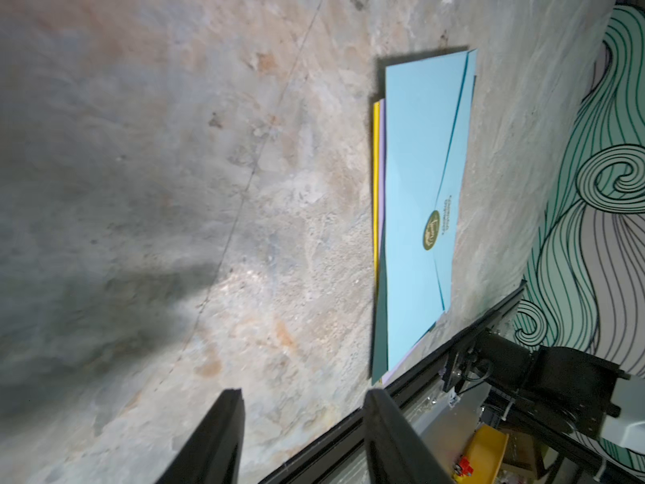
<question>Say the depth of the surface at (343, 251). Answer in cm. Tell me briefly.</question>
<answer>Depth: 16.8 cm.</answer>
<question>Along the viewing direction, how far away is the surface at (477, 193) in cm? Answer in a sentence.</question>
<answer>The camera is 29.9 cm from the surface at (477, 193).</answer>
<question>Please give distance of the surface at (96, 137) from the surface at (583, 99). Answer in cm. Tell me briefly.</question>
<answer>Looks like 78.5 cm.</answer>
